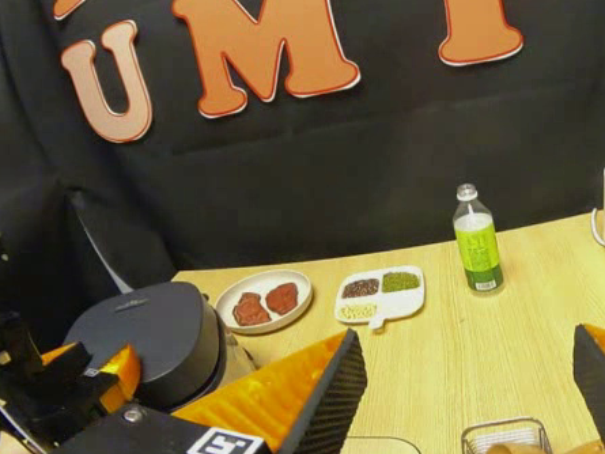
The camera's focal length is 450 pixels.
Of pixel (408, 354) and pixel (242, 37), the one sitting further away is pixel (242, 37).
Pixel (400, 19) lies at a distance from pixel (408, 354) of about 65.7 cm.
Given pixel (340, 4) and pixel (241, 133), the farther one from the lens is pixel (241, 133).
The depth at pixel (306, 173) is 93.6 cm.
Checking pixel (400, 19) against pixel (312, 212), the one with less depth is pixel (400, 19).
In the real scene, pixel (306, 173) and pixel (312, 212) are separated by 10.6 cm, point to point.
The direct distance between pixel (242, 37) and pixel (340, 4) works out to 21.9 cm.
